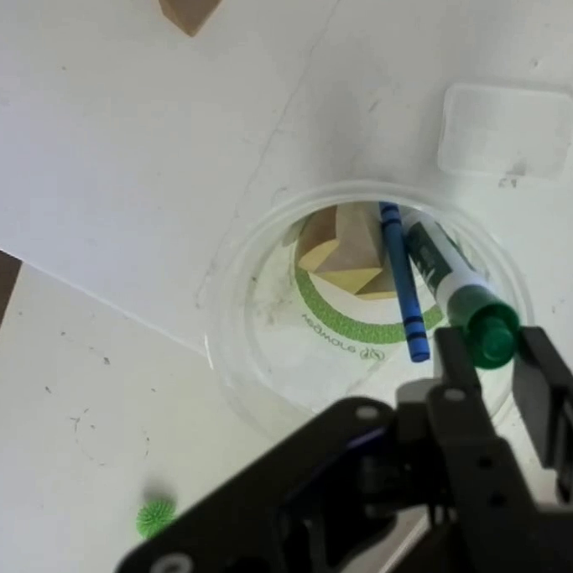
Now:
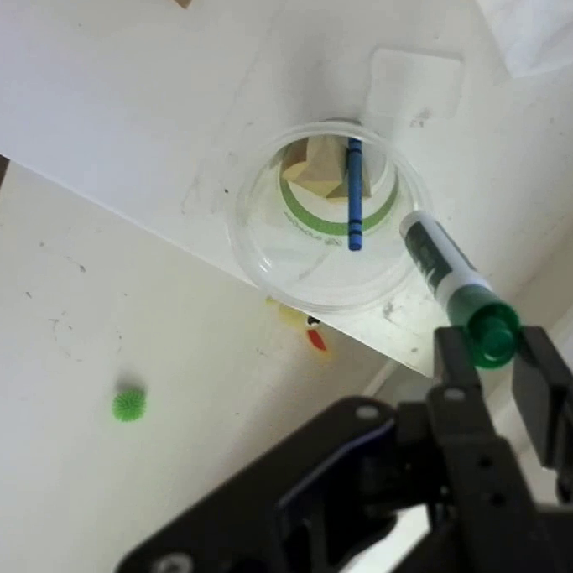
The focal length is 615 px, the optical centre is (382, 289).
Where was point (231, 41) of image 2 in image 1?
[256, 81]
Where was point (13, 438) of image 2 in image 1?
[30, 551]
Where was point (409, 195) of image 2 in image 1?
[497, 280]
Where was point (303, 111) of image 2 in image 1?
[351, 170]
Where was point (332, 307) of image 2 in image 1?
hidden
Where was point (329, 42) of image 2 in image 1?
[386, 76]
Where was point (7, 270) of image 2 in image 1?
[25, 362]
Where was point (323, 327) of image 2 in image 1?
hidden
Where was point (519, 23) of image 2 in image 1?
out of view
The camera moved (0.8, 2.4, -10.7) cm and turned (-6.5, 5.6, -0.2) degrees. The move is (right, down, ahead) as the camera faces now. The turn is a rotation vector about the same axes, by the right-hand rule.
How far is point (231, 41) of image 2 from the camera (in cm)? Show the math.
In image 1: (256, 81)
Lens distortion: small
Without the rotation = (256, 81) rotated by (6.5, -5.6, 0.2) degrees = (185, -8)
Parallax in y = -8 - 41 = -49 px
Pixels from centre = -8 - 289 = -297 px
Depth = (focal length * move down - pixels from centre * move ahead) / parallax = (615 * 2.4 - (-297) * (-10.7)) / (-49) = (1476 - 3177.9) / (-49) = -1701.9 / (-49) = 34.7 cm
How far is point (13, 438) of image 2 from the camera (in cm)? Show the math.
In image 1: (30, 551)
Lens distortion: small
Without the rotation = (30, 551) rotated by (6.5, -5.6, 0.2) degrees = (-38, 484)
Parallax in x = -38 - 13 = -51 px
Pixels from centre = -38 - 382 = -420 px
Depth = (focal length * move right - pixels from centre * move ahead) / parallax = (615 * 0.8 - (-420) * (-10.7)) / (-51) = (492 - 4494) / (-51) = -4002 / (-51) = 78.5 cm
